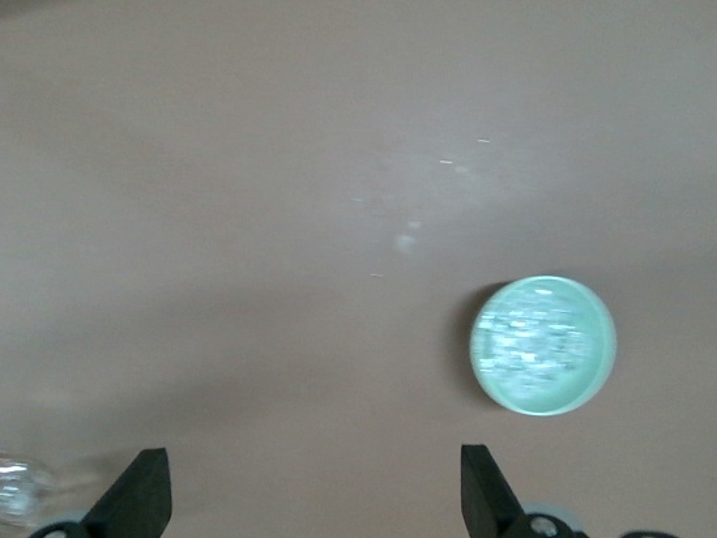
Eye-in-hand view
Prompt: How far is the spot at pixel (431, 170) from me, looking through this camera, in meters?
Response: Close to 0.517 m.

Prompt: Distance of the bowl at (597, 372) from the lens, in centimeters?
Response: Somewhere near 49.7 cm.

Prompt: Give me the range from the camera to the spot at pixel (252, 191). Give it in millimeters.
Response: It's about 504 mm away.

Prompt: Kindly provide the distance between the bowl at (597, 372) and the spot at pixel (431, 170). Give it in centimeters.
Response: That's roughly 25.9 cm.

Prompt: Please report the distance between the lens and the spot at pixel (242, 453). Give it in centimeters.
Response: The spot at pixel (242, 453) sits about 51.7 cm away.

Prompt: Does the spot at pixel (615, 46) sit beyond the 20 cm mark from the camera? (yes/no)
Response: Yes

